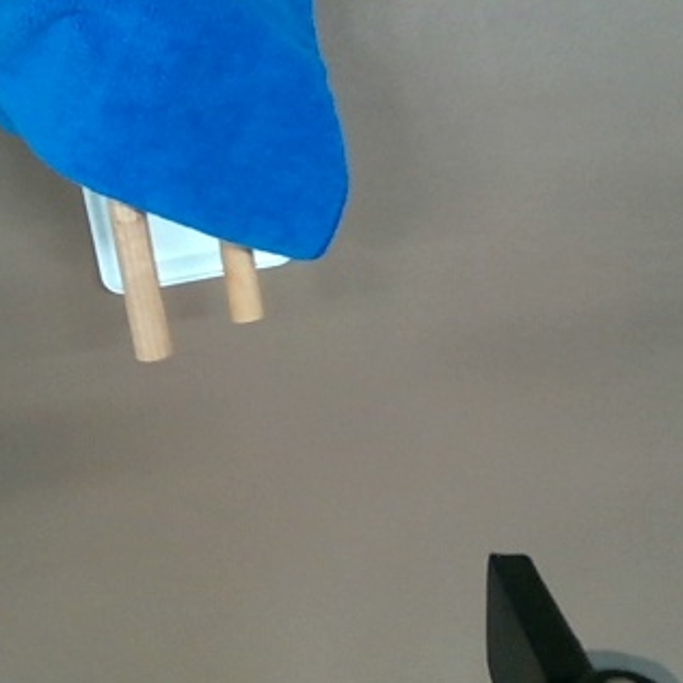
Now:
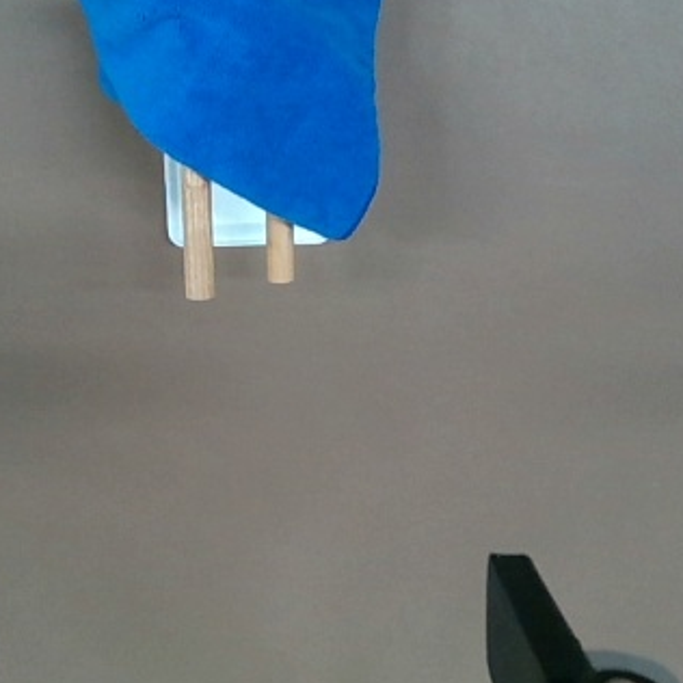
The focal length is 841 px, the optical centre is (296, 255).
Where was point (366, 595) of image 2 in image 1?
[392, 651]
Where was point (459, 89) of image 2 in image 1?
[413, 64]
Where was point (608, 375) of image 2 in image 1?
[622, 359]
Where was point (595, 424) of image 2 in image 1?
[616, 416]
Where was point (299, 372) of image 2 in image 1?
[279, 415]
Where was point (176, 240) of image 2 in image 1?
[114, 288]
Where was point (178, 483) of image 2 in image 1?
[159, 565]
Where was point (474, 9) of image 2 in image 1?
out of view
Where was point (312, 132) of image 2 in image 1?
[262, 135]
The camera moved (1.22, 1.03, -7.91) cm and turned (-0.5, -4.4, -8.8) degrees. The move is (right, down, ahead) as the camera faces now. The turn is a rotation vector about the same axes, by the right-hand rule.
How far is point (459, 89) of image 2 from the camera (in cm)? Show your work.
Match in image 1: (413, 64)
Lens distortion: small
With the camera's turn undone = (413, 64) rotated by (0.5, 4.4, 8.8) degrees = (509, 79)
Disparity in x = 509 - 459 = 50 px
Pixels from centre = 509 - 296 = 213 px
Depth = (focal length · move right - pixels from centre · move ahead) / disparity = (841 · 1.22 - 213 · (-7.91)) / 50 = (1026.02 - (-1684.83)) / 50 = 2710.85 / 50 = 54.2 cm
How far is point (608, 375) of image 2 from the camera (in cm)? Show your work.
Match in image 1: (622, 359)
Lens distortion: small
With the camera's turn undone = (622, 359) rotated by (0.5, 4.4, 8.8) degrees = (678, 410)
Disparity in x = 678 - 608 = 70 px
Pixels from centre = 678 - 296 = 382 px
Depth = (focal length · move right - pixels from centre · move ahead) / disparity = (841 · 1.22 - 382 · (-7.91)) / 70 = (1026.02 - (-3021.62)) / 70 = 4047.64 / 70 = 57.8 cm
